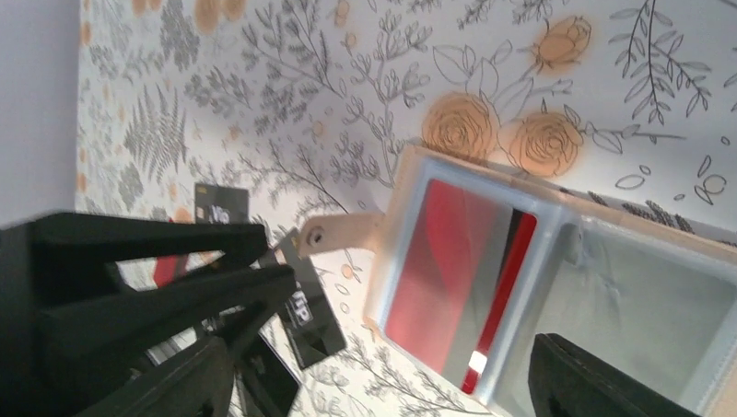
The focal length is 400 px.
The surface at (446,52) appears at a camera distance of 19 cm.
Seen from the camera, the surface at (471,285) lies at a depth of 17 cm.
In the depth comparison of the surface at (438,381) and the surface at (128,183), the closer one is the surface at (438,381).
